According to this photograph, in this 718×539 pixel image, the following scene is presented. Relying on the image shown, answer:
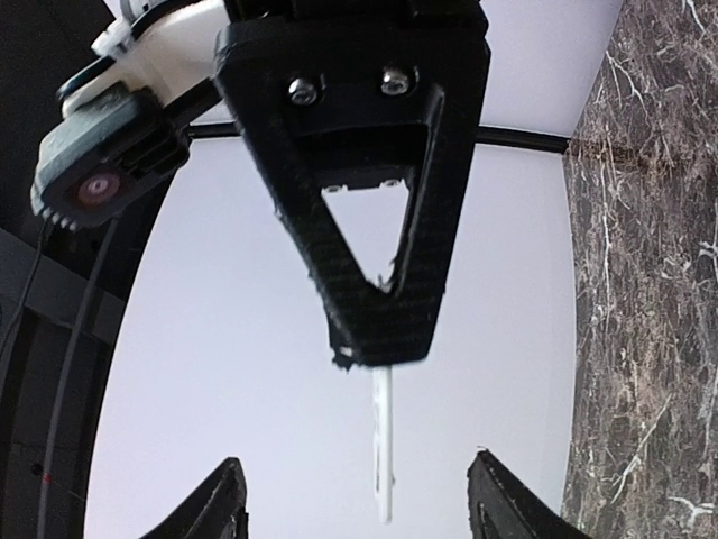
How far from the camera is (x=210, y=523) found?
0.218 ft

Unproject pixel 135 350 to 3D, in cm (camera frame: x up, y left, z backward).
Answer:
(-17.8, 47.9, -75.7)

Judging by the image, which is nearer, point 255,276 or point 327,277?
point 327,277

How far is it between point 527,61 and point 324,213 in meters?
0.741

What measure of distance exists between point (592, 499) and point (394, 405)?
0.363 metres

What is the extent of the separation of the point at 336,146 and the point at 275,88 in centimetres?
3.9

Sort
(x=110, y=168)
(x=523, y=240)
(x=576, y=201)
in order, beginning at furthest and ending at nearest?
(x=523, y=240)
(x=576, y=201)
(x=110, y=168)

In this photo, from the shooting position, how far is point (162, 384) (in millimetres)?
716

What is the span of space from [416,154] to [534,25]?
0.651 meters

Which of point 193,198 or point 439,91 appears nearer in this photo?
point 439,91

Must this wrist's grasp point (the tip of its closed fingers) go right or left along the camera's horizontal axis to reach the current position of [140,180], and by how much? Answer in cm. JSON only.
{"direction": "left", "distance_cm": 7.3}

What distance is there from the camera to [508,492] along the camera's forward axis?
0.068 m

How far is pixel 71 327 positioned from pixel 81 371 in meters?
0.357

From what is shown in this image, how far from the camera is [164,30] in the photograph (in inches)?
3.46

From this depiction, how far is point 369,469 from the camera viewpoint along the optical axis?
59.7 centimetres

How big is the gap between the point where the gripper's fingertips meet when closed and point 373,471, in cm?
58.0

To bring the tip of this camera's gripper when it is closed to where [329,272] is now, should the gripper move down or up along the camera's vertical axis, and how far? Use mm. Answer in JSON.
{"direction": "up", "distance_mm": 54}

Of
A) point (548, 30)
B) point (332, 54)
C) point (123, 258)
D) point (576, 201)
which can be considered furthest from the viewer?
point (123, 258)

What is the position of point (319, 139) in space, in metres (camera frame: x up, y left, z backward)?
(0.039, 0.009, -0.110)

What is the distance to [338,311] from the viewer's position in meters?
0.079

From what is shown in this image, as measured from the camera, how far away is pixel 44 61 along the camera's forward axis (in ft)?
5.949

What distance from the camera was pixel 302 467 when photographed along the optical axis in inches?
24.21

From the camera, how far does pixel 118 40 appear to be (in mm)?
85

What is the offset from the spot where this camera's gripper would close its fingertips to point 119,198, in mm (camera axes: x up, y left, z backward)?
(79, 81, -22)

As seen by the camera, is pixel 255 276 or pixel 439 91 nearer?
pixel 439 91

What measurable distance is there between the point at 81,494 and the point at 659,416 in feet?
11.796

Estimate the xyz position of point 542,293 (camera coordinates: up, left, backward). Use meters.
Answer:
(-0.042, -0.362, -0.661)
